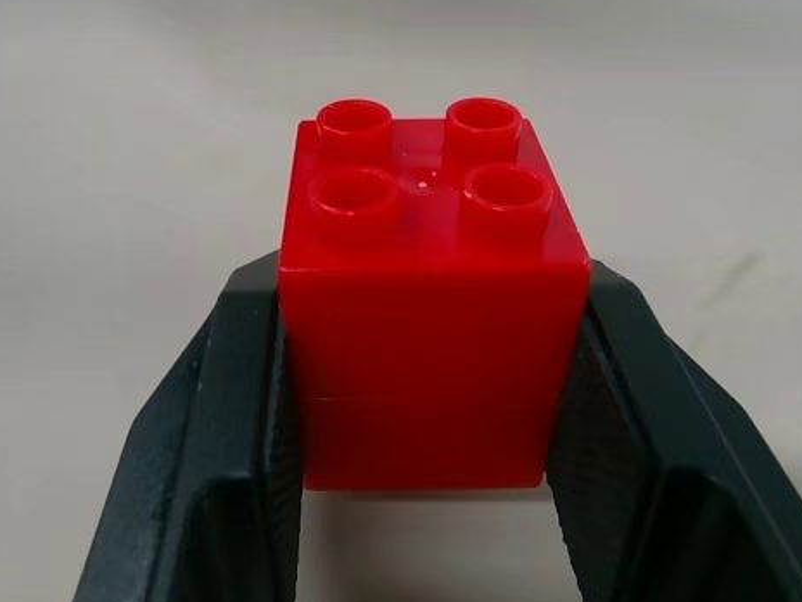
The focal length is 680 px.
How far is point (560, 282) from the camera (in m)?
0.067
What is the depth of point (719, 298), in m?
0.118
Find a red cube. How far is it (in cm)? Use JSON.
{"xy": [432, 284], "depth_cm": 6.7}
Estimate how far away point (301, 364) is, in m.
0.072
